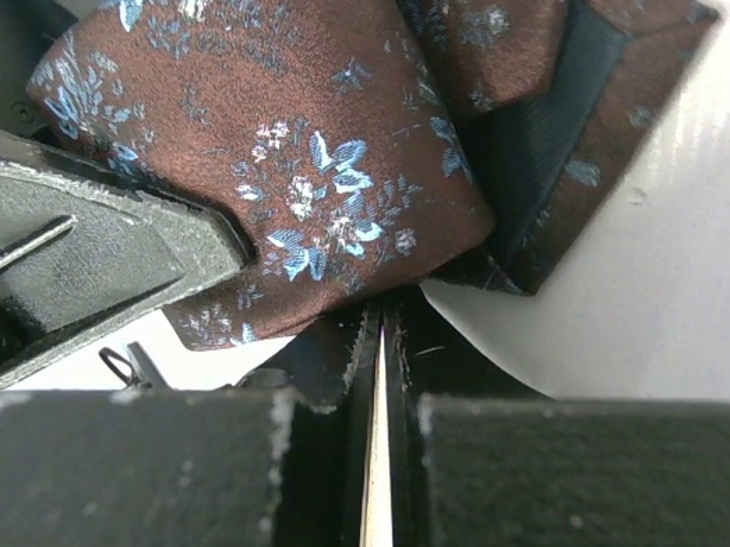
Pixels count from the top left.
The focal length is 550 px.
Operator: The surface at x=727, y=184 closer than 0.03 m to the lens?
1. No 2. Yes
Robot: 1.
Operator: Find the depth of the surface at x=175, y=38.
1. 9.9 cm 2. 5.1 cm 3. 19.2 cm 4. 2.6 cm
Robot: 1.
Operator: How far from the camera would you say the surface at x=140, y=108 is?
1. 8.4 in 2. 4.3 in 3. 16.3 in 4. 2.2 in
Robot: 2.
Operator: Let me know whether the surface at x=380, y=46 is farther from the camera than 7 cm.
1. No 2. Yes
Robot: 2.
